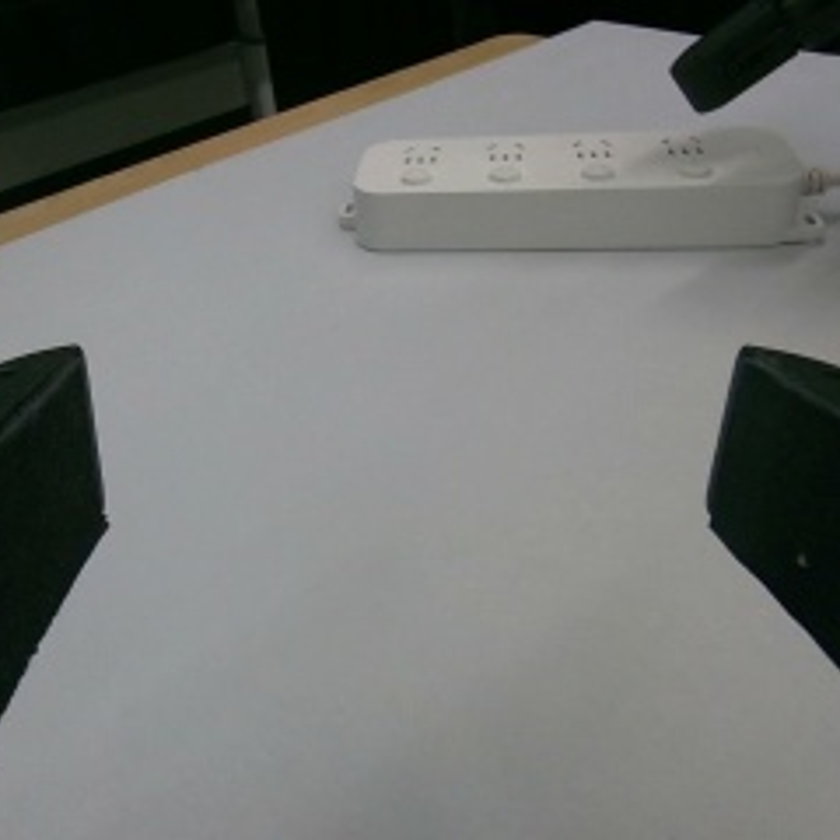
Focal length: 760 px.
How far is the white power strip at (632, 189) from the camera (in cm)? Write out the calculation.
True span ≈ 19.8 cm
Endpoints: (355, 189), (803, 189)
Span in the image = 803 − 355 = 448 px
Depth = focal length × true span / span in the image = 760 × 19.8 / 448 = 33.6 cm
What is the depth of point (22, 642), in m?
0.084
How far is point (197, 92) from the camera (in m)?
1.694
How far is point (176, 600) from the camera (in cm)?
22.8
